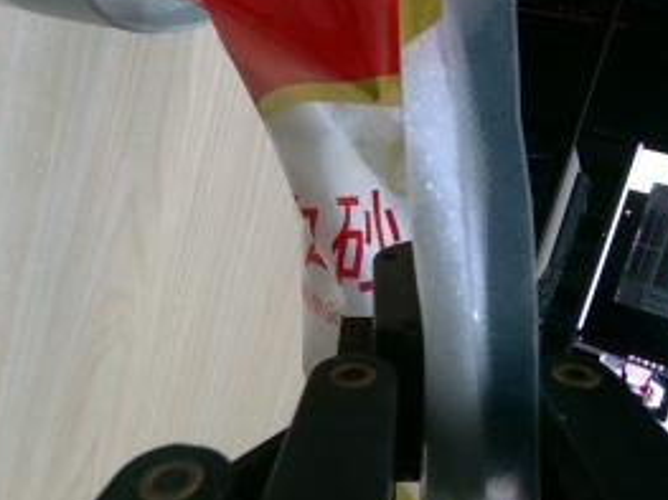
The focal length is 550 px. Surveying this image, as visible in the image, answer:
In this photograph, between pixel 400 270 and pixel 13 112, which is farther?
pixel 13 112

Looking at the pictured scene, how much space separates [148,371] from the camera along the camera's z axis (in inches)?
14.84

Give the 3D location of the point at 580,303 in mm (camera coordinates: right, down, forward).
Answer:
(721, 156, 1552)

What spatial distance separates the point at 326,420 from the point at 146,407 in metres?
0.354

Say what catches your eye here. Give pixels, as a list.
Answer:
- bag (356, 112)

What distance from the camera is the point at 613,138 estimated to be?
1.473 m

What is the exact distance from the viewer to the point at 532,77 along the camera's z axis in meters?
1.761

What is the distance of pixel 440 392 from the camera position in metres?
0.073

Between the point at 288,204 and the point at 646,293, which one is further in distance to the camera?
the point at 646,293

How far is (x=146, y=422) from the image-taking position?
390mm

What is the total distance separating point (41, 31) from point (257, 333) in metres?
0.294

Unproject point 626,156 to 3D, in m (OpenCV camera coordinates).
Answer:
(0.824, -0.265, 1.486)

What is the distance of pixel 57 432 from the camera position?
12.82 inches

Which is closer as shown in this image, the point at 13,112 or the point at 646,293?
the point at 13,112

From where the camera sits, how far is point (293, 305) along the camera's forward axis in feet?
1.719

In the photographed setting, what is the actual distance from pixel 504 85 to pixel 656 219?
1609 millimetres

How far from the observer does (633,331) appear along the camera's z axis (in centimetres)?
144.2

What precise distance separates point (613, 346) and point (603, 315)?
8.7cm
